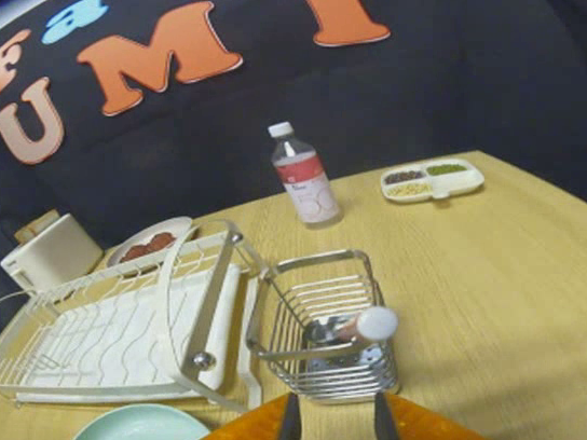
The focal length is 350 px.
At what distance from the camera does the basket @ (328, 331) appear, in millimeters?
259 mm

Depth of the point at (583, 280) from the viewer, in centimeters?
24.2 cm

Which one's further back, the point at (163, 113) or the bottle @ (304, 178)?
the point at (163, 113)

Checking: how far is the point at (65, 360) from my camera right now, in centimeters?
37.7 cm

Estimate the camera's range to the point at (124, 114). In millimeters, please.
659 mm

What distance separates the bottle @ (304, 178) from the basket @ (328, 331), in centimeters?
25.9 cm

